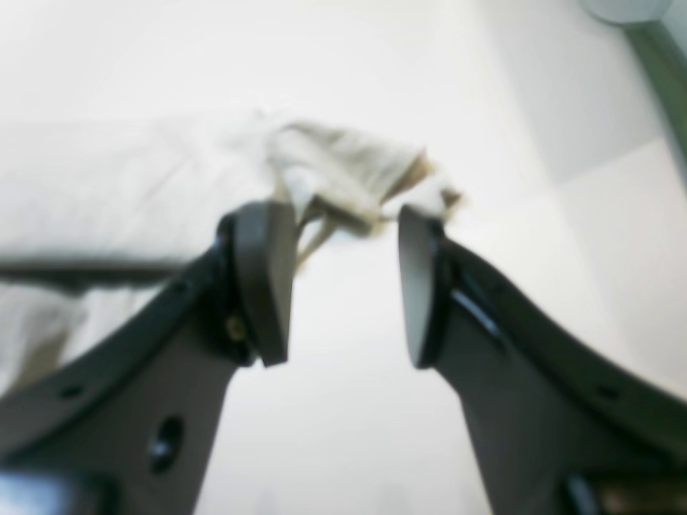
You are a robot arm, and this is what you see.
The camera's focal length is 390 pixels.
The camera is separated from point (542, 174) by 297mm.
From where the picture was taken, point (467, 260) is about 88mm away.
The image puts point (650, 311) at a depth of 251mm.
